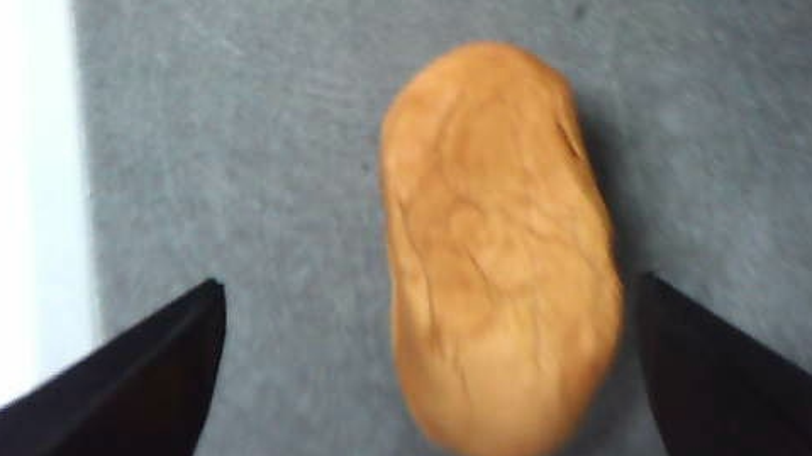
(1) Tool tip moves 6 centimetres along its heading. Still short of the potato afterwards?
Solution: No.
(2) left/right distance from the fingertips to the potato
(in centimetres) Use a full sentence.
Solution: Relative to the jaws, the side-to-side position of the potato is 1.5 centimetres right.
